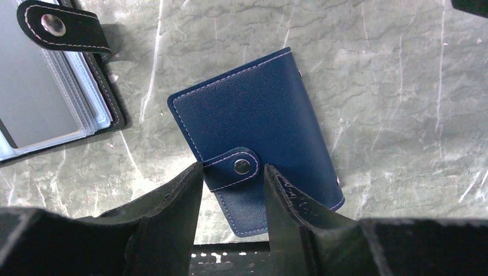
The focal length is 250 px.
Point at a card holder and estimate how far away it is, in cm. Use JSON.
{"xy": [259, 109], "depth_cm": 14.0}
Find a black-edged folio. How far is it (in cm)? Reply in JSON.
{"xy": [52, 87], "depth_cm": 14.7}
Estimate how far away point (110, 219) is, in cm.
6.8
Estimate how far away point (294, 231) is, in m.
0.07
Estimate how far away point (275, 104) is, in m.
0.14
